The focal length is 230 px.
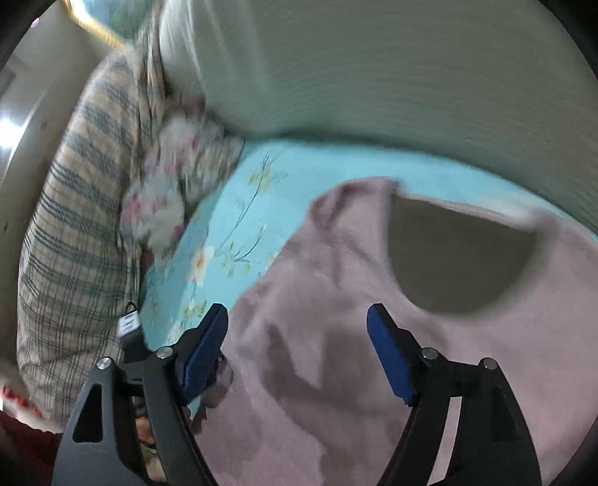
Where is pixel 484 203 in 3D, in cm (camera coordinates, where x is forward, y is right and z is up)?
(14.6, 15.9, 3.4)

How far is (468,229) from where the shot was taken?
15.5 cm

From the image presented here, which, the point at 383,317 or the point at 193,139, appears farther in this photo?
the point at 193,139

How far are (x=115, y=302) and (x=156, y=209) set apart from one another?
0.351 m

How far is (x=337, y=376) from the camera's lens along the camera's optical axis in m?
0.180

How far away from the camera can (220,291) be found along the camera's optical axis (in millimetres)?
317

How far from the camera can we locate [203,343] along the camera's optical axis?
0.264 feet

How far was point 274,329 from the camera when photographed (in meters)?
0.215

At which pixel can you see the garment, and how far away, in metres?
(336, 373), 0.181 metres

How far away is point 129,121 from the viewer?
1.225ft

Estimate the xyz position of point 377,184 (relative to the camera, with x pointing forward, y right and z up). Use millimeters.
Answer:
(205, 74, 57)

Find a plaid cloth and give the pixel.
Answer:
(75, 243)

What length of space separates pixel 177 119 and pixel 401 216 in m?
0.511

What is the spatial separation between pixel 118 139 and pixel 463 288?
2.247ft

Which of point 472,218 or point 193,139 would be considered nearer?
point 472,218

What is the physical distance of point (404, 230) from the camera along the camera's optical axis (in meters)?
0.186

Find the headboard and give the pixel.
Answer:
[373,75]

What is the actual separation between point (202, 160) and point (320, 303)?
416mm

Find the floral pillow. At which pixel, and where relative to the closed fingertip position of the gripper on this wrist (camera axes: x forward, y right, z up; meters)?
(168, 194), offset (0.333, -0.308, 0.153)

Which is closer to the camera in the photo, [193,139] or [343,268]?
[343,268]

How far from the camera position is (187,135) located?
0.438 metres
